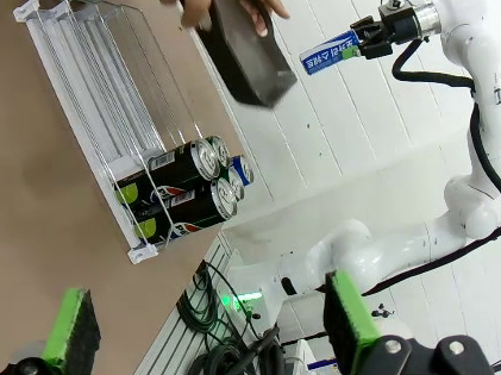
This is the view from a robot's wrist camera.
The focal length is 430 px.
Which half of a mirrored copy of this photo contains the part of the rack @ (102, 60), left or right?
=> right
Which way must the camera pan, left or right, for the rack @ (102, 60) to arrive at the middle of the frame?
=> left
